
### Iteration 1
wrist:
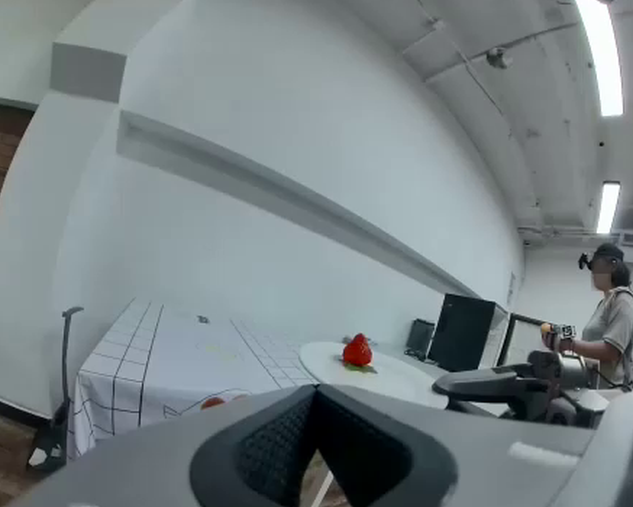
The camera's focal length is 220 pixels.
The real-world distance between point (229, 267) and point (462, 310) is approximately 1.36 metres.
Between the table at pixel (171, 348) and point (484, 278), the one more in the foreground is the table at pixel (171, 348).

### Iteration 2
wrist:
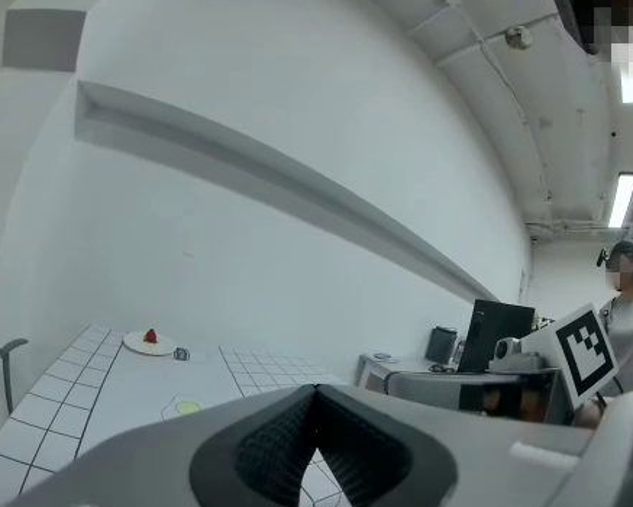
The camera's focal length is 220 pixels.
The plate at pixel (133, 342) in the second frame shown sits 0.48 metres from the camera.
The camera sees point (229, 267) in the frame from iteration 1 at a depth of 1.00 metres.
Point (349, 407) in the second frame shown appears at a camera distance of 0.08 metres.
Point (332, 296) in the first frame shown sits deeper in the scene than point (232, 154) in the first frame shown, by 0.40 metres.
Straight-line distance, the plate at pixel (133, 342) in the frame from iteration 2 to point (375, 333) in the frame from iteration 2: 1.12 metres.
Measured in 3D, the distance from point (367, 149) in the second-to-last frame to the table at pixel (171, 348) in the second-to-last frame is 1.34 metres.
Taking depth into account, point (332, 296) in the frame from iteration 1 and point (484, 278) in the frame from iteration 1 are 2.21 metres apart.
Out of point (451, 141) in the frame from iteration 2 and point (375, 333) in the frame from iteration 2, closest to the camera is point (375, 333) in the frame from iteration 2.
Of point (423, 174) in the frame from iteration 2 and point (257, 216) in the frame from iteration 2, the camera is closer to point (257, 216) in the frame from iteration 2.
